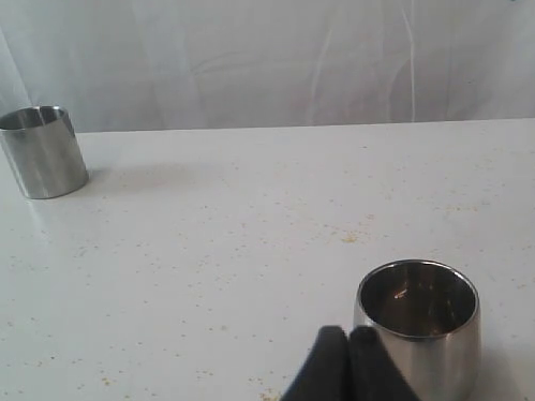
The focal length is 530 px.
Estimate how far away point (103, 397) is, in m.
0.331
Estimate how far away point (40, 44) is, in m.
0.747
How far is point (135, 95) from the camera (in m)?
0.779
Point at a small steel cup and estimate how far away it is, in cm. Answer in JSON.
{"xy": [421, 306], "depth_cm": 32.9}
